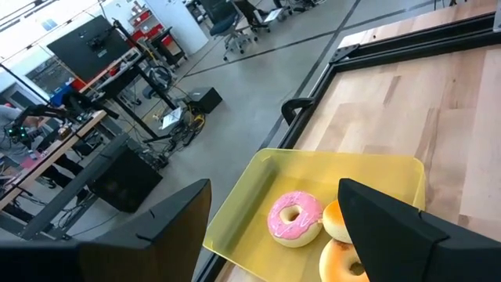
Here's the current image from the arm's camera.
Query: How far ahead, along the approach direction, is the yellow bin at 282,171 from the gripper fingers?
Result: 12.4 in
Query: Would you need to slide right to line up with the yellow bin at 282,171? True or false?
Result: true
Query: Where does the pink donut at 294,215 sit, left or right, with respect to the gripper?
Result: right
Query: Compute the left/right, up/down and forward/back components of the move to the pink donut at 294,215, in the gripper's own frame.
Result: right 2.0 in, down 6.7 in, forward 8.5 in
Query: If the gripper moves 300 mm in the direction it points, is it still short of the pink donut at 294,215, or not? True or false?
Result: false
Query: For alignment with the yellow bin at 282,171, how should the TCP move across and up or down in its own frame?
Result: right 1.7 in, down 5.8 in
